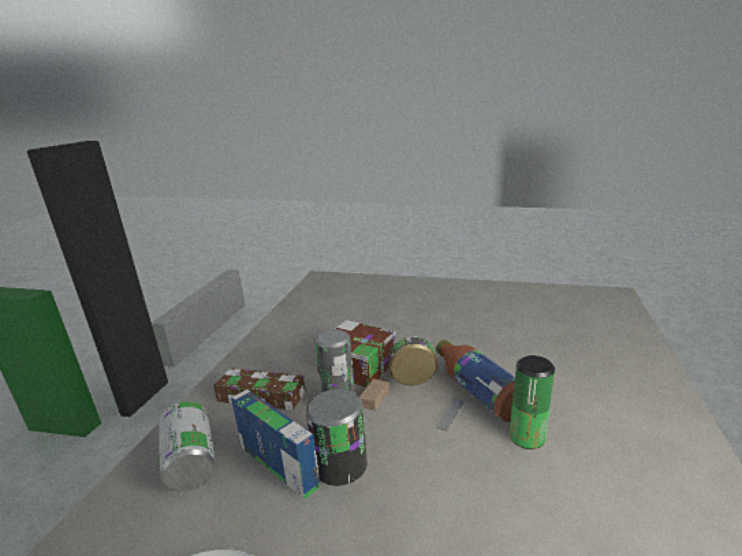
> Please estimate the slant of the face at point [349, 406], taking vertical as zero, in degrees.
89
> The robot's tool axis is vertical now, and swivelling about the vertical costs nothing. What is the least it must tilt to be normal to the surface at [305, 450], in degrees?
90
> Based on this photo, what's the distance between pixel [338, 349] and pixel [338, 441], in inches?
6.2
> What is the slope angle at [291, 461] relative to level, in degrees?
90
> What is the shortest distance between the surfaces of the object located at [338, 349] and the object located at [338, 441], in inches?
2.9
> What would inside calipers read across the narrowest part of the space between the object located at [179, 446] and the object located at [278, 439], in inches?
1.4
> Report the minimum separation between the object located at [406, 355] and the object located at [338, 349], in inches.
2.7
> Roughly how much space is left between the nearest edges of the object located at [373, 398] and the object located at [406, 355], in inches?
0.5
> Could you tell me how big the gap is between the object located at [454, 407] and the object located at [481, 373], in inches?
0.7
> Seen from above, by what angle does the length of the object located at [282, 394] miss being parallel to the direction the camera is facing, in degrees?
73
